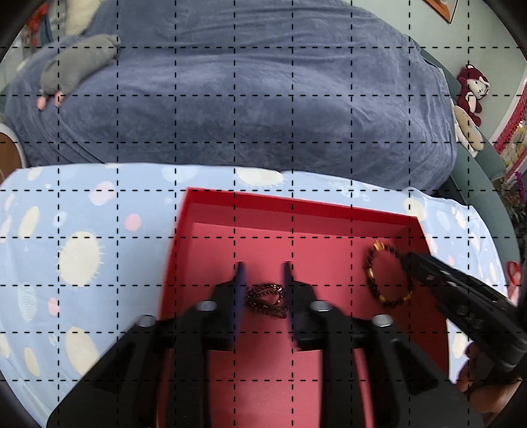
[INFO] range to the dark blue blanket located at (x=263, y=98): 54 cm
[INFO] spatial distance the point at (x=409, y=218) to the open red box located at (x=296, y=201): 14 cm
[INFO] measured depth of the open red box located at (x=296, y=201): 16 cm
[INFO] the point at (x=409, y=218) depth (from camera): 18 cm
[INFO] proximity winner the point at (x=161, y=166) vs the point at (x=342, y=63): the point at (x=161, y=166)
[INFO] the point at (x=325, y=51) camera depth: 68 cm
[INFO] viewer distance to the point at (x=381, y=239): 21 cm
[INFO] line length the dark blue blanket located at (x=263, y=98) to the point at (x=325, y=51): 51 cm
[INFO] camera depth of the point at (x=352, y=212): 18 cm
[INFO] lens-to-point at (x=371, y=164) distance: 72 cm
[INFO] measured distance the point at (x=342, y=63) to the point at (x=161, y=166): 93 cm
